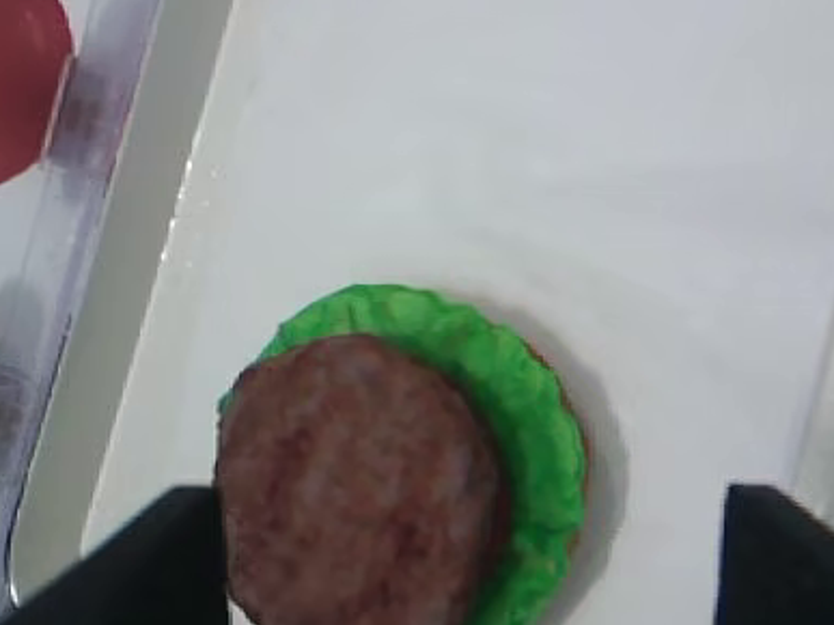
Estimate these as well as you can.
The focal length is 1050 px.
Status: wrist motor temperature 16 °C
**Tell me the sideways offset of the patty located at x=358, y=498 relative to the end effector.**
left by 30 millimetres

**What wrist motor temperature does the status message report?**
16 °C

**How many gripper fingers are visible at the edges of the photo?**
There are two gripper fingers visible.

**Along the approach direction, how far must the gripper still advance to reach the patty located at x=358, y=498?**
143 millimetres

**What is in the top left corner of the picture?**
It is part of a smooth red object with a rounded edge.

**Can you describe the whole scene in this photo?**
A brown patty sits on top of bright green lettuce on a white surface, with a raised rim to the left. Beyond the rim there is a clear, shiny strip and part of a red object in the corner. Dark, blurry gripper fingers poke in at the lower left and lower right.

